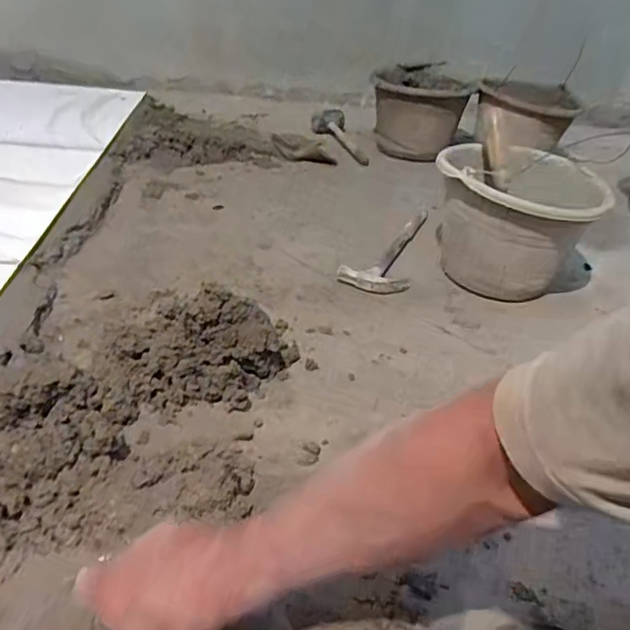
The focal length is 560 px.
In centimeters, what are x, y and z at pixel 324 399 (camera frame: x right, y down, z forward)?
(1.3, 11.2, 74.2)

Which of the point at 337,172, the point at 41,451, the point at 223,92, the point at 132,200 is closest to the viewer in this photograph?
the point at 41,451

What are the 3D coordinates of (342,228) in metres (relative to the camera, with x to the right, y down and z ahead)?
(0.058, -0.182, 1.168)

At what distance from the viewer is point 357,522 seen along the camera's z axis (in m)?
0.327

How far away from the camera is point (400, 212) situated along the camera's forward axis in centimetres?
121.2

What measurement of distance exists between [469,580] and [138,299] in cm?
62.7

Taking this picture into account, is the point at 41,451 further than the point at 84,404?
No

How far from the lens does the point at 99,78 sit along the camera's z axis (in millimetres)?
1938

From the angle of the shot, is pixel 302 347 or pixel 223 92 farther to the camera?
pixel 223 92

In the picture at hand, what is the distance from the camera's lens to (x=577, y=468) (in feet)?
0.834

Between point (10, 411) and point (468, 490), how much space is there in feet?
1.697

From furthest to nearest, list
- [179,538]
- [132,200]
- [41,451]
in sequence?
[132,200] > [41,451] > [179,538]

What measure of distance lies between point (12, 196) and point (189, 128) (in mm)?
576

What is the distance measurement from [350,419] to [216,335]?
204 millimetres

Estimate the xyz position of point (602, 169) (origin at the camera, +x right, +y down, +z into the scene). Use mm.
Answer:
(803, -406, 1554)

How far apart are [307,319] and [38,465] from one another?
427 mm

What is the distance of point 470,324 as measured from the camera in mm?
900

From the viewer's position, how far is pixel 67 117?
1428mm

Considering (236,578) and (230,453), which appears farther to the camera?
(230,453)

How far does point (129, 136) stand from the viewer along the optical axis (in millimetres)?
1432

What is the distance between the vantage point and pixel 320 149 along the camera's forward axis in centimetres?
141.4

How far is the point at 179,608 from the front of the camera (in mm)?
365

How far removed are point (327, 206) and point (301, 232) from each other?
94 mm
